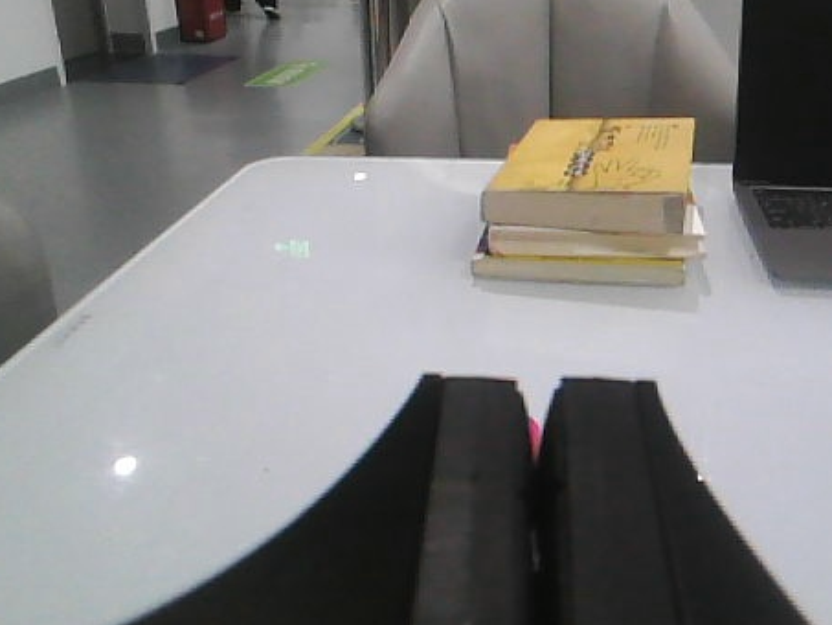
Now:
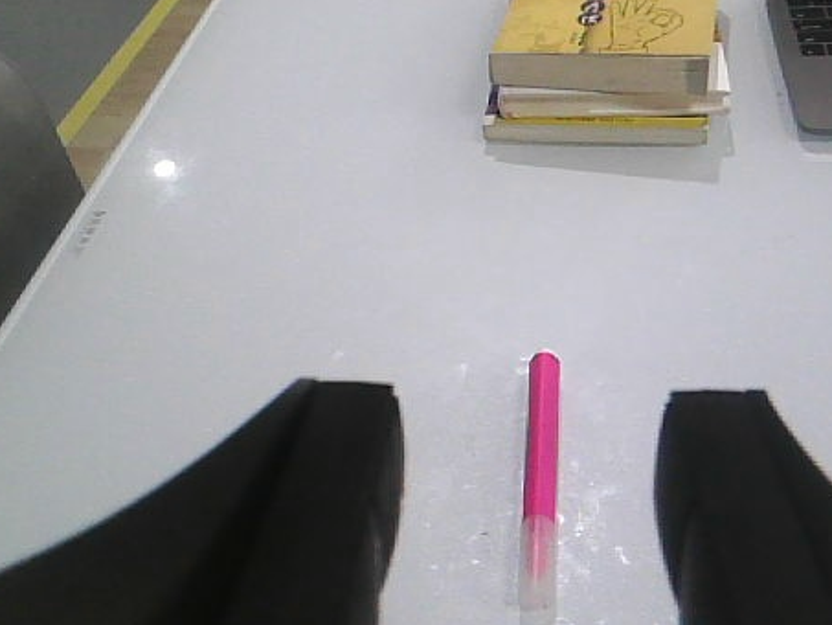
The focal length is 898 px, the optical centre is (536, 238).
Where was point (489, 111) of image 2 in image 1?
[479, 250]
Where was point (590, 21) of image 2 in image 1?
[576, 174]
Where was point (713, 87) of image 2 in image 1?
[689, 230]
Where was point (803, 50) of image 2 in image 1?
[771, 225]
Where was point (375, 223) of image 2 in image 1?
[360, 331]
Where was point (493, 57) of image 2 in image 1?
[485, 195]
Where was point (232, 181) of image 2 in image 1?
[223, 298]
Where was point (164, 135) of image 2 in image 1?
[162, 266]
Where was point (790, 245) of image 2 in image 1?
[769, 358]
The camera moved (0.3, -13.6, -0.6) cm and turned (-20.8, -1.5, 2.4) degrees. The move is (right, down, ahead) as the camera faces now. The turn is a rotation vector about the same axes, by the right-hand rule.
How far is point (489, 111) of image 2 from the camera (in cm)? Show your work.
Same point in image 1: (479, 250)
Lens distortion: small
Corrected for the turn = (479, 250) rotated by (20.8, 1.5, -2.4) degrees = (493, -87)
Shift in y = -87 - 111 = -198 px
Pixels from centre = -87 - 238 = -325 px
Depth = (focal length * move down - pixels from centre * move ahead) / shift = (898 * (-13.6) - (-325) * (-0.6)) / (-198) = (-12212.8 - 195) / (-198) = -12407.8 / (-198) = 62.7 cm
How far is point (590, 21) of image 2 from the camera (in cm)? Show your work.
Same point in image 1: (576, 174)
Lens distortion: small
Corrected for the turn = (576, 174) rotated by (20.8, 1.5, -2.4) degrees = (595, -181)
Shift in y = -181 - 21 = -202 px
Pixels from centre = -181 - 238 = -419 px
Depth = (focal length * move down - pixels from centre * move ahead) / shift = (898 * (-13.6) - (-419) * (-0.6)) / (-202) = (-12212.8 - 251.4) / (-202) = -12464.2 / (-202) = 61.7 cm
